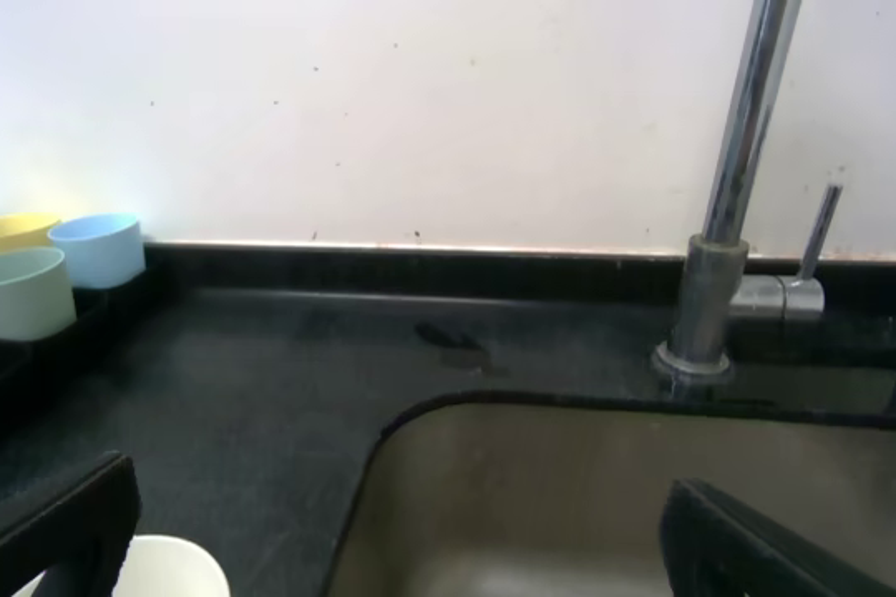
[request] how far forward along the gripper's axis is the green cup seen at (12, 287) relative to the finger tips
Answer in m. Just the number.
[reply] 0.274
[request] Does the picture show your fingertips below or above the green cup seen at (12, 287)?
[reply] below
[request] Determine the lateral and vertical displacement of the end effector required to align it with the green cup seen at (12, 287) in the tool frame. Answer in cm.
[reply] 28.5 to the left / 9.8 down
